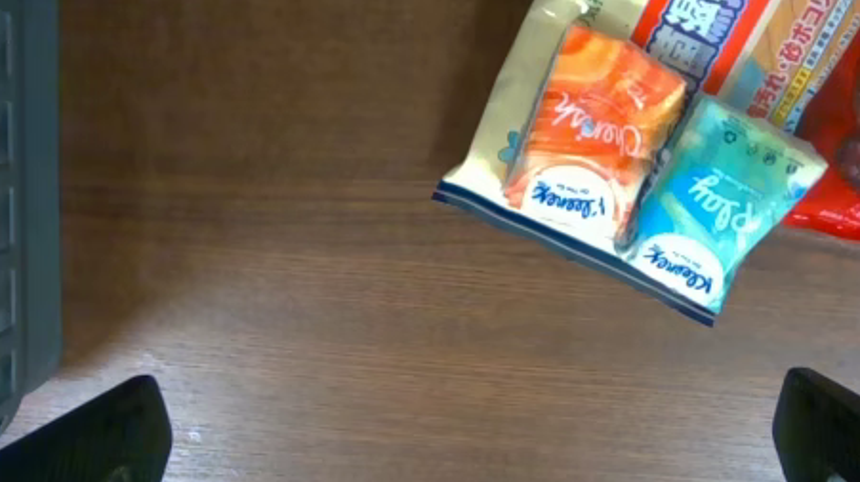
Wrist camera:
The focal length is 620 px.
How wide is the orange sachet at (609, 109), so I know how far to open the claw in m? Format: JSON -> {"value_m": 0.050}
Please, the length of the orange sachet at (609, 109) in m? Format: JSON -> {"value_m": 0.074}
